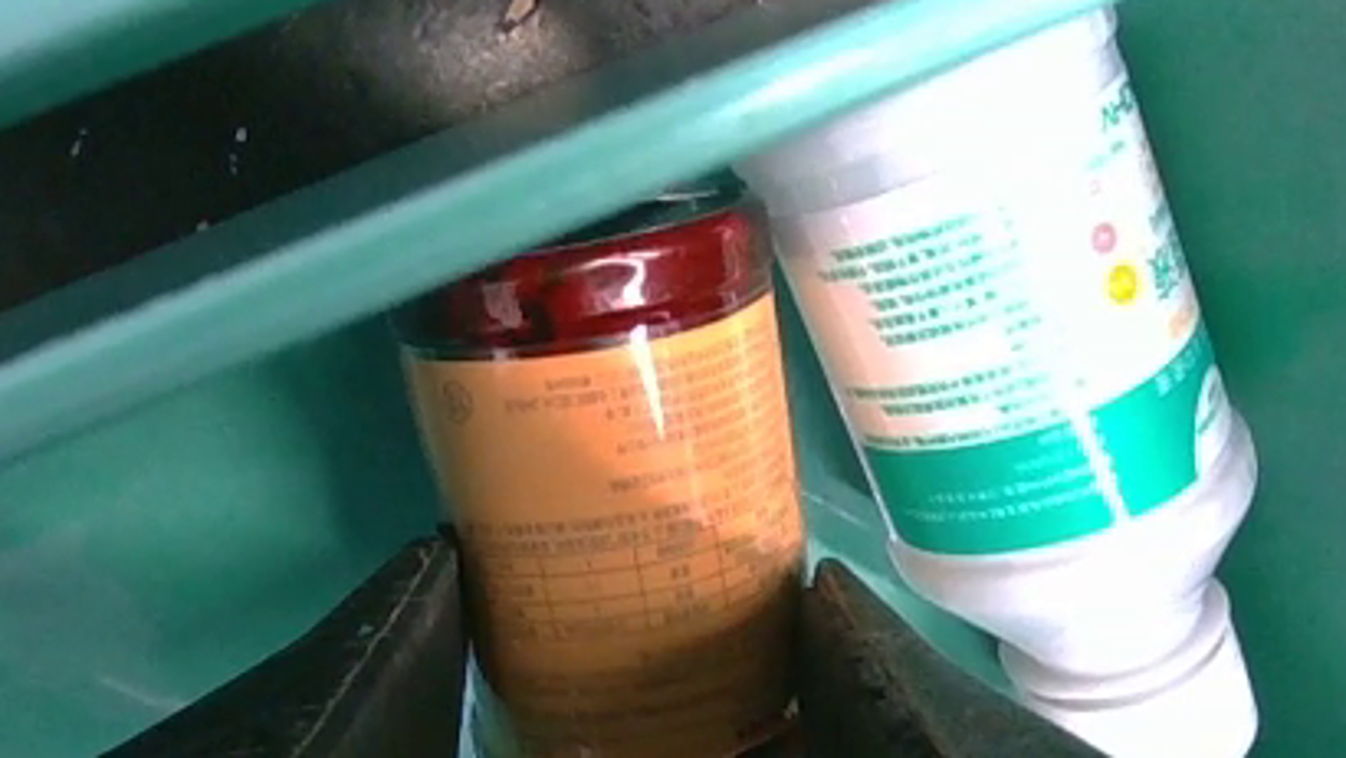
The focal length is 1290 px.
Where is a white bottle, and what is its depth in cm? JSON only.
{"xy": [973, 228], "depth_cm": 12.9}
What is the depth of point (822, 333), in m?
0.144
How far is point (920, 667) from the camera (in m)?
0.108
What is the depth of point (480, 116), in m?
0.159
